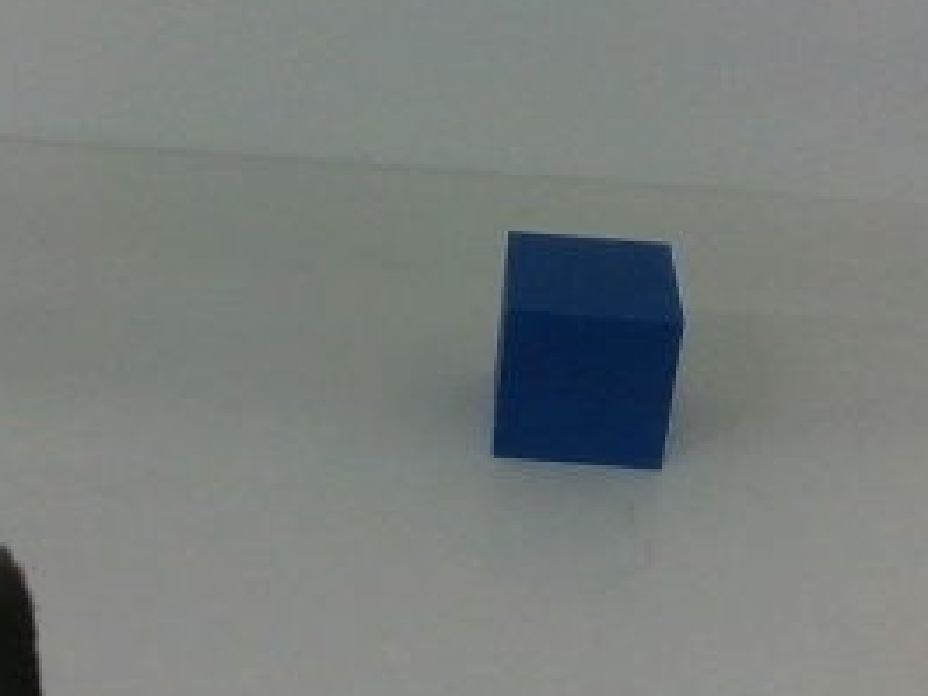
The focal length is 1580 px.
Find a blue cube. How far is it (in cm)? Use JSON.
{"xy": [586, 348], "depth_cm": 44.1}
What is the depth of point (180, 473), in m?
0.448
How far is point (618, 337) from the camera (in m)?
0.439
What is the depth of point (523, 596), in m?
0.414
